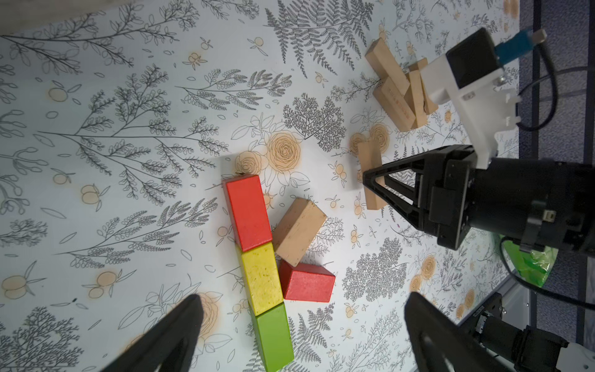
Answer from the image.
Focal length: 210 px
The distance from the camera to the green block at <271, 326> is 20.0 centimetres.
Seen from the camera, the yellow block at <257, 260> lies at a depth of 19.0 centimetres.
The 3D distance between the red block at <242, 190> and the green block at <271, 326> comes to 12.6 centimetres.
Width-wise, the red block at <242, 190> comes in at 3.1 centimetres.
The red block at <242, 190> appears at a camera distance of 18.1 centimetres.
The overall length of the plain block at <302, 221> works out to 5.9 centimetres.
